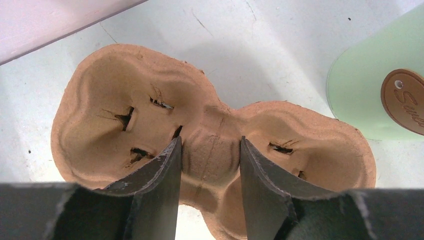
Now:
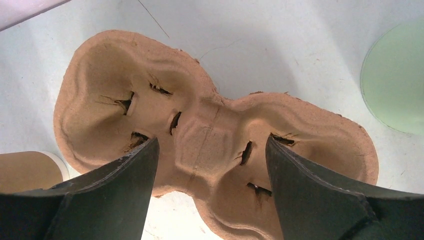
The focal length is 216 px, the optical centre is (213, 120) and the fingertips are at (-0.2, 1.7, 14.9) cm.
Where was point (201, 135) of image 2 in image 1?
[209, 144]
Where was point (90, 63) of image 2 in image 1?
[93, 76]
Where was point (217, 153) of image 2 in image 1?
[225, 161]
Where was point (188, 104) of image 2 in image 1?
[190, 117]
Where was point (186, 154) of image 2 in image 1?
[193, 164]
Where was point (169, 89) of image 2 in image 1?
[171, 103]
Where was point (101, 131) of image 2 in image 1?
[99, 148]
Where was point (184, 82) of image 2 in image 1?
[189, 93]
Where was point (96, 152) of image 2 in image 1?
[95, 168]
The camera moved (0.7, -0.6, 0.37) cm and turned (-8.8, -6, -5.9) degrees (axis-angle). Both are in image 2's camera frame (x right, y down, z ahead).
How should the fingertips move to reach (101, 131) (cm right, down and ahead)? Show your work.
Match in image 1: (99, 148)
Lens distortion: too large to triangulate
Depth by eye ≈ 17.3 cm
Right of the camera = (x − centre x) × depth ÷ focal length = (101 − 213) × 17.3 ÷ 216 = -9.0 cm
Down from the camera = (y − centre y) × depth ÷ focal length = (131 − 120) × 17.3 ÷ 216 = 0.9 cm
From the fingertips = (right, down, depth) − fingertips = (-9.0, 0.9, 17.3) − (-0.2, 1.7, 14.9) = (-8.8, -0.8, 2.4) cm
Between the fingers? no
